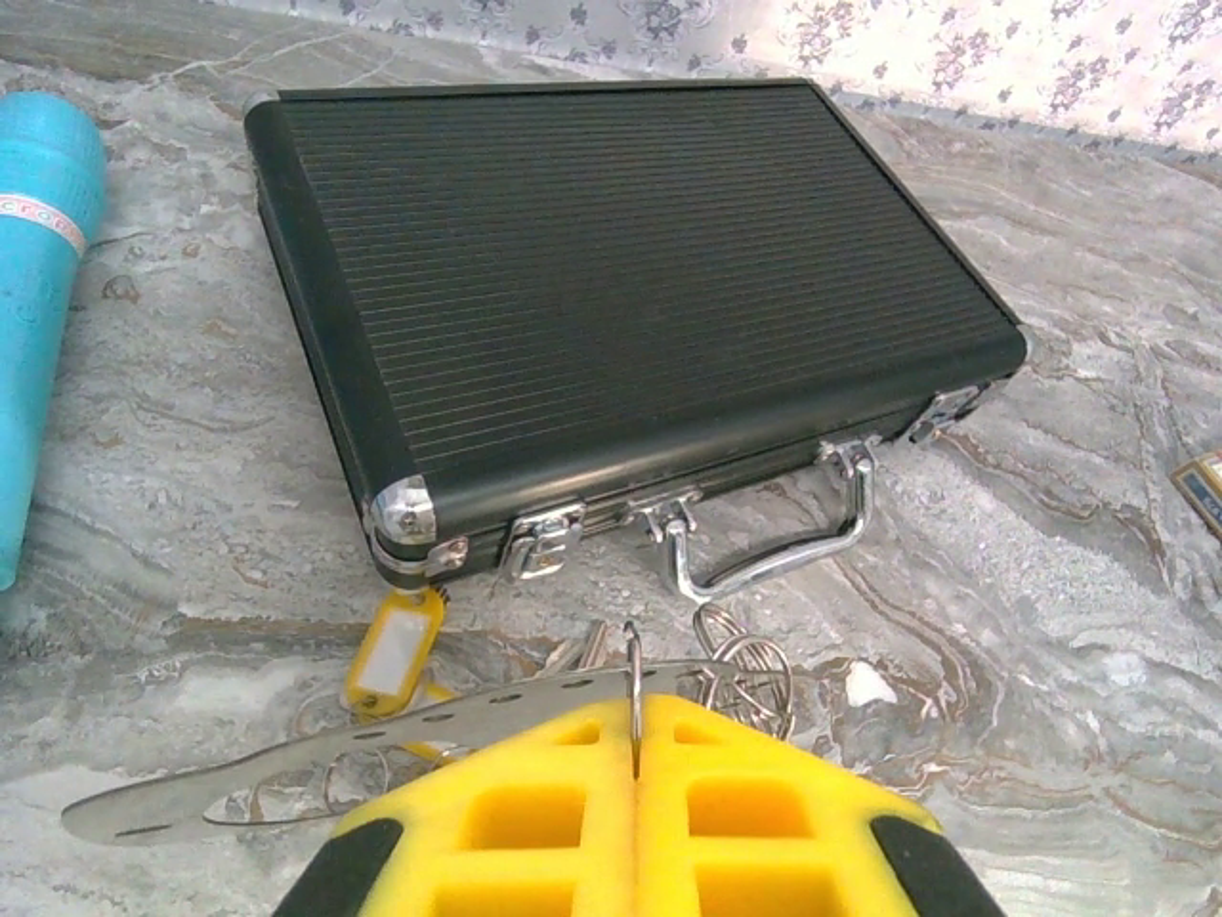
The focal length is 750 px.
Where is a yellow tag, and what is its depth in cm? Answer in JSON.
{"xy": [392, 646], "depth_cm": 25.0}
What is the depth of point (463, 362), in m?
0.248
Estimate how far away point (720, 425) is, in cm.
26.4
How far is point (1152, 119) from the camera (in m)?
0.634
